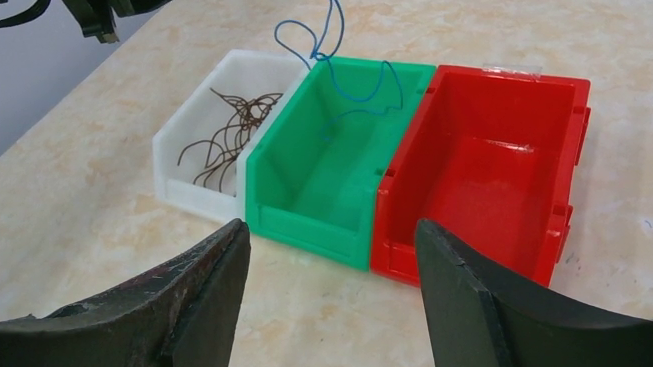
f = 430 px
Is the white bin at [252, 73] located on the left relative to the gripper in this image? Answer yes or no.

yes

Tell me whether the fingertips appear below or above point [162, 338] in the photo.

above

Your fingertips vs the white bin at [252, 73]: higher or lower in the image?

lower

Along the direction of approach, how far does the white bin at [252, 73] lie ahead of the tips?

12.3in

